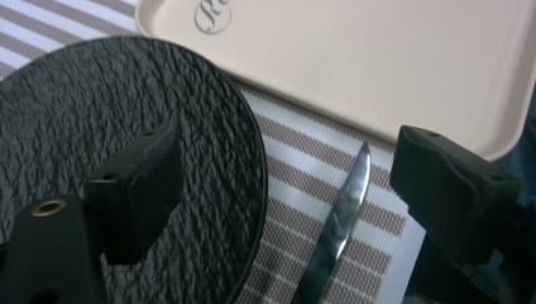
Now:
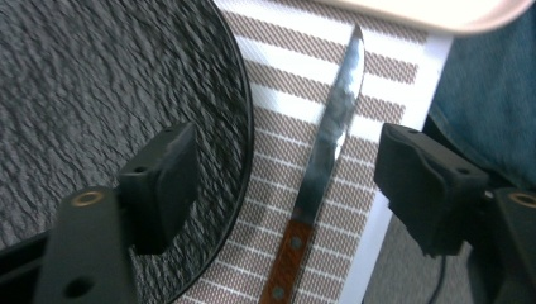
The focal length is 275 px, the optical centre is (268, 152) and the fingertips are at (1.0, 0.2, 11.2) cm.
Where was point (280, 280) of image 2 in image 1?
out of view
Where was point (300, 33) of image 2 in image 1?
[316, 140]
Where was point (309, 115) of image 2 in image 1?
[316, 213]
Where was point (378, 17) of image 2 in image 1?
[384, 139]
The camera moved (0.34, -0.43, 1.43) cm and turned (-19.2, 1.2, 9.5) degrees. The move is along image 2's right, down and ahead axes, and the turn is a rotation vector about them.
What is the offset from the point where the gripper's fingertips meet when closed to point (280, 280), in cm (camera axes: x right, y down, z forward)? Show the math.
In image 1: out of view, so can't triangulate
Estimated depth ≈ 14.2 cm
Right of the camera = (x − centre x) × depth / focal length = (280 − 268) × 14.2 / 275 = 0.6 cm
Down from the camera = (y − centre y) × depth / focal length = (280 − 152) × 14.2 / 275 = 6.6 cm
From the fingertips = (right, down, depth) − fingertips = (0.6, 6.6, 14.2) − (1.0, 0.2, 11.2) = (-0.4, 6.4, 3.0) cm
Between the fingers? no
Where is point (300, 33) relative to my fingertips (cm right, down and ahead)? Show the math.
In image 1: (316, 140)
Lens distortion: small
With the camera's turn undone = (316, 140) rotated by (19.2, -1.2, -9.5) degrees = (303, 35)
Parallax in x = 303 − 300 = 3 px, too small to triangulate
Estimated depth ≈ 14.8 cm
Right of the camera = (x − centre x) × depth / focal length = (300 − 268) × 14.8 / 275 = 1.7 cm
Down from the camera = (y − centre y) × depth / focal length = (33 − 152) × 14.8 / 275 = -6.4 cm
From the fingertips = (right, down, depth) − fingertips = (1.7, -6.4, 14.8) − (1.0, 0.2, 11.2) = (0.7, -6.6, 3.6) cm
Between the fingers? no
